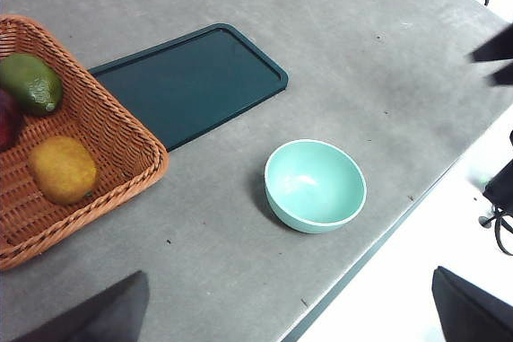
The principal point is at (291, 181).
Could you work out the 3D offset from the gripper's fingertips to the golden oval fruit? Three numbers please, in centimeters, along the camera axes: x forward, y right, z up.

(27.0, -22.2, 4.3)

